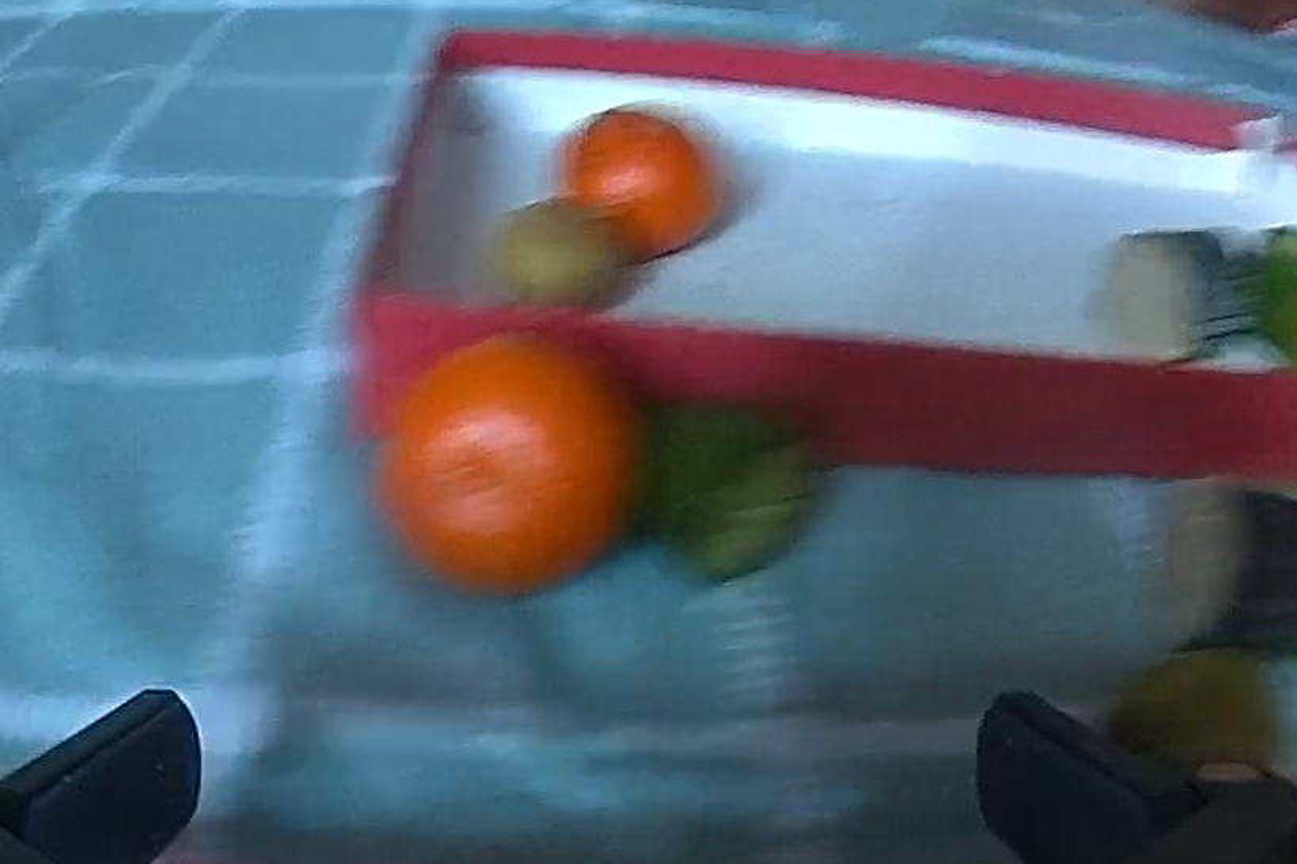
the orange at 511,458_width: 4.1 centimetres.
